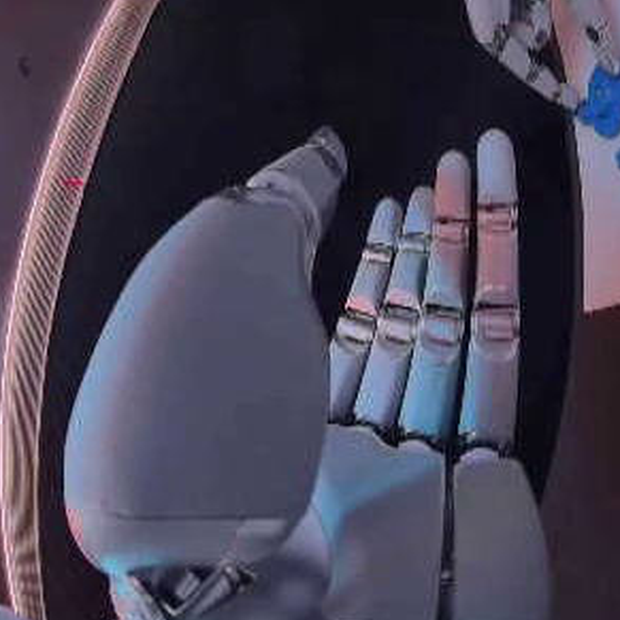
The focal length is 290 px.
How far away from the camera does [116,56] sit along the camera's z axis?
1.145 metres

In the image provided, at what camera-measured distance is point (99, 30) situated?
3.495 feet

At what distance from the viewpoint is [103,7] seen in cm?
102.9

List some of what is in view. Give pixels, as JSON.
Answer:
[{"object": "gear", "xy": [604, 101]}]

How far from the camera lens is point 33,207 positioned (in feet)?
3.045

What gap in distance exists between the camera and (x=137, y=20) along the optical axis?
121.1 cm

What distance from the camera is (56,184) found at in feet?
3.244

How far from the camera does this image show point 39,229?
3.104ft

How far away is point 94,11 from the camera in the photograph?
0.989 m
